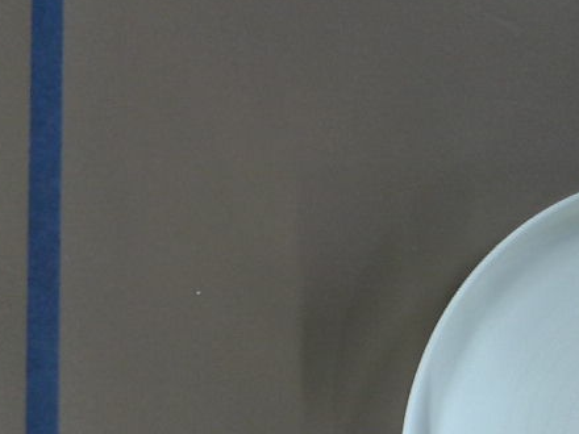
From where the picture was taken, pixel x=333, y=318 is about twenty-one centimetres away.
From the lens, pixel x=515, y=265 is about twenty centimetres away.
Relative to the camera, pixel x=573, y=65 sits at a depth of twenty-two centimetres.
